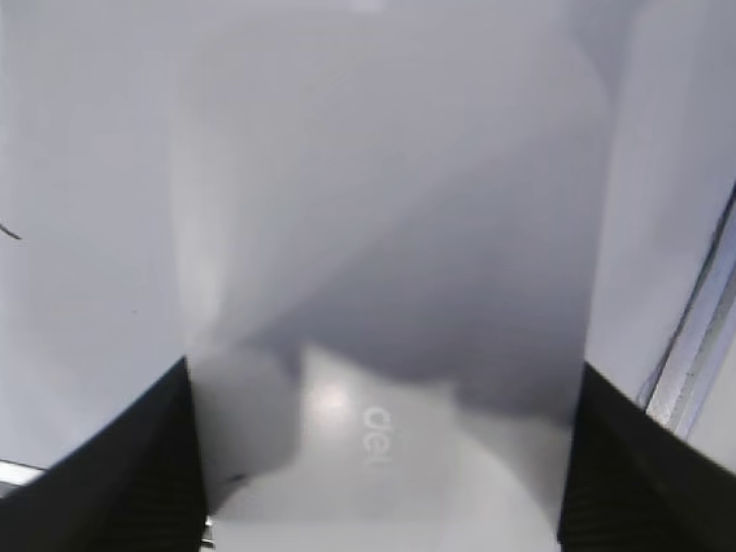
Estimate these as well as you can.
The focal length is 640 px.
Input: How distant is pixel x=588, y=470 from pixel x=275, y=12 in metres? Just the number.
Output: 0.174
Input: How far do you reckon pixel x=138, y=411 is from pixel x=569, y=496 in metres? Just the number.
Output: 0.068
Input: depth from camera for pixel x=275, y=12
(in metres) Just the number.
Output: 0.209
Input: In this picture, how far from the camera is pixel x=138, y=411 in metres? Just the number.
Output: 0.096
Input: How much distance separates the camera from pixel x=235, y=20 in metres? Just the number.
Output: 0.211
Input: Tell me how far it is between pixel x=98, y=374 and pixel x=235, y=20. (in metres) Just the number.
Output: 0.146
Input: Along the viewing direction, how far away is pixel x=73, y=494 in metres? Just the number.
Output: 0.076
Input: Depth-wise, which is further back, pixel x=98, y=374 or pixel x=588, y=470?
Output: pixel x=98, y=374
